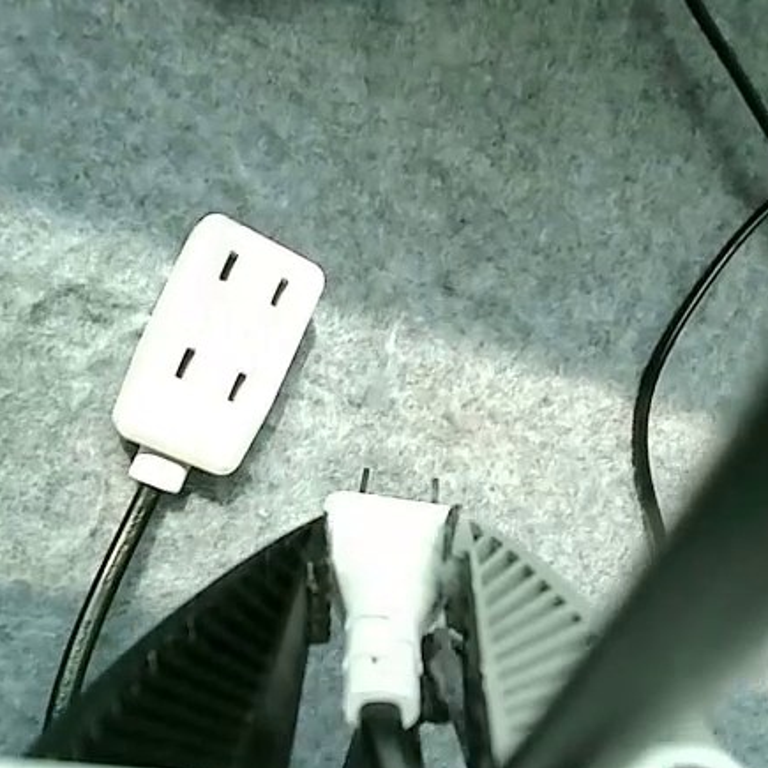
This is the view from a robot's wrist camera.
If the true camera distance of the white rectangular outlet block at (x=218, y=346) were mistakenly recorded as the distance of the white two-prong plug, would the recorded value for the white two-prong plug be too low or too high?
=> too high
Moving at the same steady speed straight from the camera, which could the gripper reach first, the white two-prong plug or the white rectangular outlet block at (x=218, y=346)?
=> the white two-prong plug
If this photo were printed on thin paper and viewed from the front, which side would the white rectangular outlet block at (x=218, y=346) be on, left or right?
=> left
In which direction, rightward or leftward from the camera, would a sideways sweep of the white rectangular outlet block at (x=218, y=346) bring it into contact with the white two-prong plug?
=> rightward
